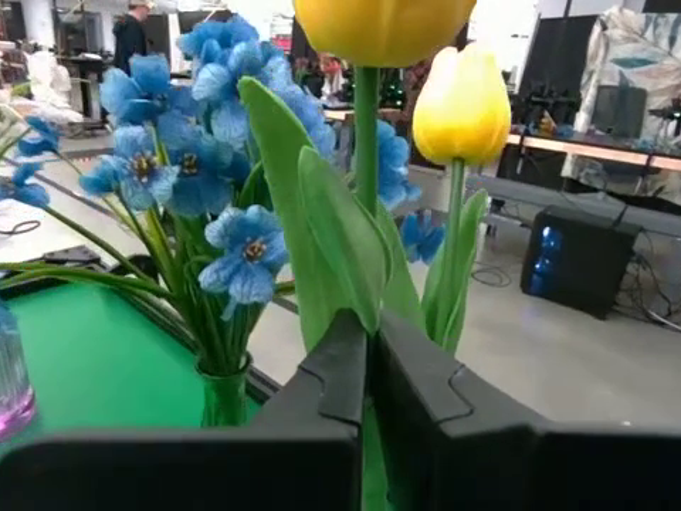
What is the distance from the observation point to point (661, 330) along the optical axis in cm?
240.1

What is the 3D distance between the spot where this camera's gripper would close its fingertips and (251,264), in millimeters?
73

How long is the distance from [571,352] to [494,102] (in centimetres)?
227.7

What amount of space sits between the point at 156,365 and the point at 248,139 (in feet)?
1.21

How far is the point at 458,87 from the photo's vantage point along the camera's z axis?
17.2 cm

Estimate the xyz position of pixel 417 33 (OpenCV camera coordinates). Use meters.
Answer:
(0.015, -0.043, 0.089)

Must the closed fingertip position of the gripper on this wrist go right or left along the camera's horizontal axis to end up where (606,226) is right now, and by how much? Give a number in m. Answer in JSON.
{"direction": "right", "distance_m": 1.324}

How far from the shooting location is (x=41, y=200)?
0.19 metres

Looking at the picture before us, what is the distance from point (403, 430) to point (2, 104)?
0.30 m

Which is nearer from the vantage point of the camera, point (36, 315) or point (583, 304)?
point (36, 315)

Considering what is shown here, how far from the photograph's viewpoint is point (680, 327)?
2.41 meters

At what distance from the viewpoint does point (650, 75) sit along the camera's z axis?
3.58m

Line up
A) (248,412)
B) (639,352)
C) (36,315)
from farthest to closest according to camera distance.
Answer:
(639,352)
(36,315)
(248,412)

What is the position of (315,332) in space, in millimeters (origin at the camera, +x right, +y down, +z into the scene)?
(-6, 18, 107)

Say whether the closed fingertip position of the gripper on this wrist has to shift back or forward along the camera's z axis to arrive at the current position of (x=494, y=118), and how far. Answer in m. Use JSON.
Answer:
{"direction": "forward", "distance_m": 0.061}

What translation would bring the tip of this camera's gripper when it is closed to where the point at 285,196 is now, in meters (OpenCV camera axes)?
(-0.017, -0.031, -0.005)

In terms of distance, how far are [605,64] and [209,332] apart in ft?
13.92

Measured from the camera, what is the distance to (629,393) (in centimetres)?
190.4

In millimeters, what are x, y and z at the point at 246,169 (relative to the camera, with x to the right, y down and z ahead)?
(-41, -37, 195)

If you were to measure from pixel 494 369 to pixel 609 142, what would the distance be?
1.48 metres

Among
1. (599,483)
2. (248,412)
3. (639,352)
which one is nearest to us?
(599,483)

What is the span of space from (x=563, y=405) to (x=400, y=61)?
2.01m

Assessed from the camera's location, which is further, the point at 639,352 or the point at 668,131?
the point at 668,131

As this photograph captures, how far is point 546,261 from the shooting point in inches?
99.76

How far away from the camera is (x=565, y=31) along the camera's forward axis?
11.929 ft

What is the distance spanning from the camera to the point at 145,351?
49.3 cm
